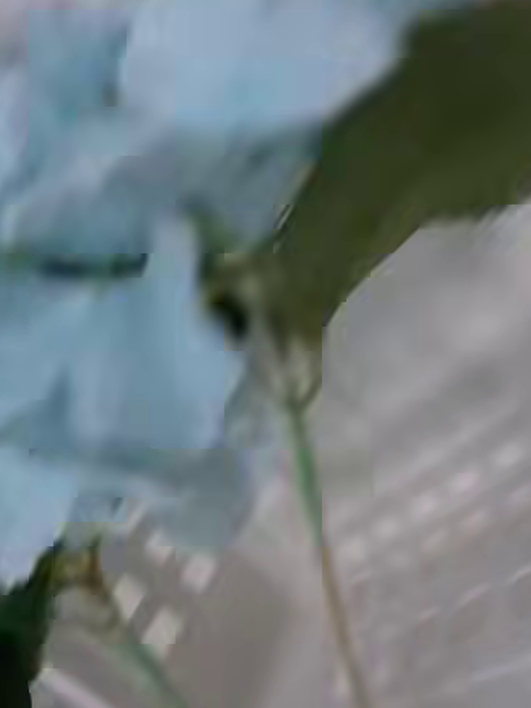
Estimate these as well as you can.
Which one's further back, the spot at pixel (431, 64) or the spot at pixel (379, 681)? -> The spot at pixel (379, 681)
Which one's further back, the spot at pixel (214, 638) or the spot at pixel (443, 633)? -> The spot at pixel (214, 638)
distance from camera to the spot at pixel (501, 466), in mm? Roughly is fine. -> 256 mm
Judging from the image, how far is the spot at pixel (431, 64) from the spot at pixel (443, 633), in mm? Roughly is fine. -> 208 mm
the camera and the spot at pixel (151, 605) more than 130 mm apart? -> Yes
